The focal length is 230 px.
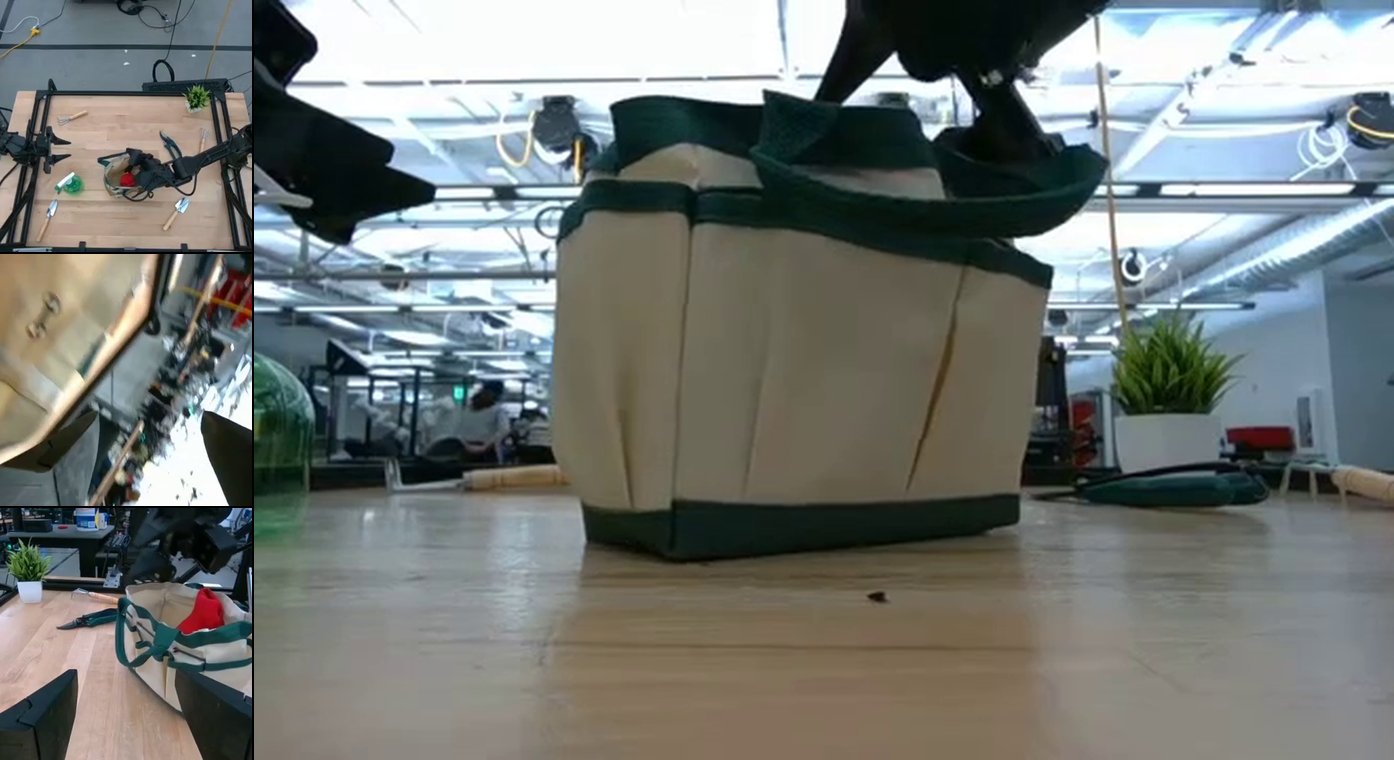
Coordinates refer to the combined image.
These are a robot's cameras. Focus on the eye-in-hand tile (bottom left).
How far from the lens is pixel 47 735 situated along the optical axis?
6.4cm

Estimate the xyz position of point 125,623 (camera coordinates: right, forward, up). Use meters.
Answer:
(-0.001, 0.319, 0.015)

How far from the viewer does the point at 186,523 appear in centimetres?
29.8

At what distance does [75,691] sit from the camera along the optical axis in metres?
0.10

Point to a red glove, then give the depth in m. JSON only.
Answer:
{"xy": [204, 609], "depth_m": 0.326}

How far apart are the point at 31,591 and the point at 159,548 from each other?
1.377 ft

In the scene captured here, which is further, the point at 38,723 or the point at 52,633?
the point at 52,633

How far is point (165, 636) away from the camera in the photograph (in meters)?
0.25

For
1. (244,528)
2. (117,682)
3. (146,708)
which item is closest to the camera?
(146,708)

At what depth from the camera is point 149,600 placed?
0.40 metres

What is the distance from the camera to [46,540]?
1034 mm

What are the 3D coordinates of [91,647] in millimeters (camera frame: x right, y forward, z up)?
(-73, 467, -28)

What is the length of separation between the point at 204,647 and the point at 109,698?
165mm

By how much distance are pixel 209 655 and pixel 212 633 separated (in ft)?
0.08

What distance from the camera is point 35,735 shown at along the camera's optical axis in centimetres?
5.7

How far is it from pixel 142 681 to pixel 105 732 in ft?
0.39

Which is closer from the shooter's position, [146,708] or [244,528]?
[146,708]

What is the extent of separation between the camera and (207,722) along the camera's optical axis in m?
0.08
